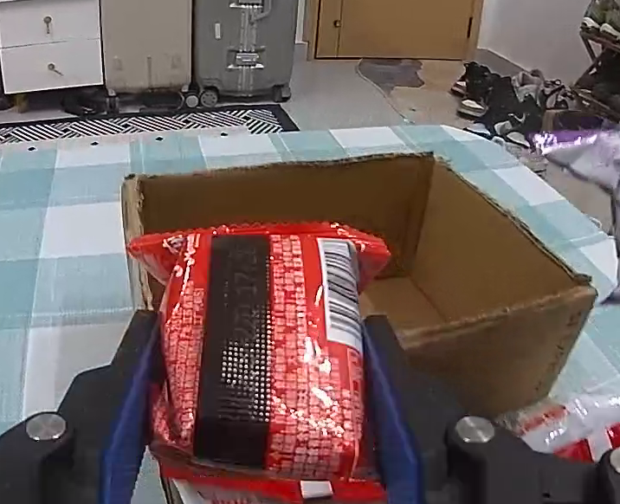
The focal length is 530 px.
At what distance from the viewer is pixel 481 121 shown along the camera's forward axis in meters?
2.103

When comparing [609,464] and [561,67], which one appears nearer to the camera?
[609,464]

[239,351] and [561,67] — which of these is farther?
[561,67]

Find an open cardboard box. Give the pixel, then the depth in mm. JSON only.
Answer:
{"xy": [494, 279], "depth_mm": 363}

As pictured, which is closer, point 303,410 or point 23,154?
point 303,410

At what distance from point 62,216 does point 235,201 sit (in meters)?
0.220

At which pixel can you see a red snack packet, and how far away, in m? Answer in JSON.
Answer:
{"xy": [268, 348], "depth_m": 0.108}

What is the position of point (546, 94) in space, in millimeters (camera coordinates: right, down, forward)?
(1055, -657, 2102)

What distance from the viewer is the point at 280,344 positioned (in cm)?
10.9

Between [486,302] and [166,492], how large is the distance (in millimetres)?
250

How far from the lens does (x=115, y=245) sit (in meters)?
0.458

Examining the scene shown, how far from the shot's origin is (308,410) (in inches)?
3.89

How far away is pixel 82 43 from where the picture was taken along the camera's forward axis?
5.694 feet

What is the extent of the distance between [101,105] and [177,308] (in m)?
2.040

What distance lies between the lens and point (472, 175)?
2.050ft

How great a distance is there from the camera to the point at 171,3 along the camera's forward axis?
5.728 feet

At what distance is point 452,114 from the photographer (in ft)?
7.097

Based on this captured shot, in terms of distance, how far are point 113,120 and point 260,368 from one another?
1.923m

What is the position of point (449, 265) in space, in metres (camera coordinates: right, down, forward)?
(0.108, 0.012, 0.404)
